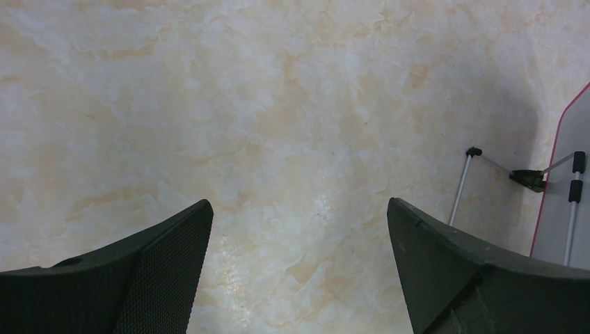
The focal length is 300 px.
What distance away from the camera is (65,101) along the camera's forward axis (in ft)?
0.935

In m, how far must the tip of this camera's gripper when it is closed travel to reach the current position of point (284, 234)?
0.209

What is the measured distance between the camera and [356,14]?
1.329 feet

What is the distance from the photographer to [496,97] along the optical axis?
486 mm

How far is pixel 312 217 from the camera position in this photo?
36.2cm

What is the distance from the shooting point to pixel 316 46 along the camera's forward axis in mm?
380

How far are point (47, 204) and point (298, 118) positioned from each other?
26.5cm

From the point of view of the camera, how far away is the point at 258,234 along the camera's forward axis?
0.338 m

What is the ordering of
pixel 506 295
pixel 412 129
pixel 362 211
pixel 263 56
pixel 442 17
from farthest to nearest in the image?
pixel 442 17, pixel 412 129, pixel 362 211, pixel 263 56, pixel 506 295

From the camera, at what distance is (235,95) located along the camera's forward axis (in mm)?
341

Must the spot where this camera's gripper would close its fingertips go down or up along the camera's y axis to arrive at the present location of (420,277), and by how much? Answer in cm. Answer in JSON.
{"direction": "down", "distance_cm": 2.0}

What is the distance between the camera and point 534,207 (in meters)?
0.497

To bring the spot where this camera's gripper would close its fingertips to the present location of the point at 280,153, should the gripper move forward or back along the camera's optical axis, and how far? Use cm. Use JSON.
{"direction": "forward", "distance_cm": 20.4}

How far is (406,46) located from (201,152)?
32.2cm

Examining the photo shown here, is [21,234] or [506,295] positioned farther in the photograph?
[21,234]

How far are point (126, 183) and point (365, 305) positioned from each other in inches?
12.21

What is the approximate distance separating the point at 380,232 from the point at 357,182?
0.238 feet

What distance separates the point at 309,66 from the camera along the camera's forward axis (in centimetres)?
37.5

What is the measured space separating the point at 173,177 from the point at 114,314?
258 mm

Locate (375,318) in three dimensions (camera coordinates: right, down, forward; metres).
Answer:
(0.096, 0.193, 0.381)

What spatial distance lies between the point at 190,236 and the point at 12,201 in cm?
26.0

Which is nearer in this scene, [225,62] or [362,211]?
[225,62]

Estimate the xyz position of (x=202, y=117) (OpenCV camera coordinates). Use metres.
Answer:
(-0.106, -0.053, 0.327)

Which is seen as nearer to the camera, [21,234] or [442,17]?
[21,234]

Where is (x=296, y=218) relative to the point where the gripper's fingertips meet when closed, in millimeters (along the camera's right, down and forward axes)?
(-4, 41, 205)

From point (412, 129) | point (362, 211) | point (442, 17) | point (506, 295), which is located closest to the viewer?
point (506, 295)

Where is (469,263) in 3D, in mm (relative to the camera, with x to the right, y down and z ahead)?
(43, 25, 76)
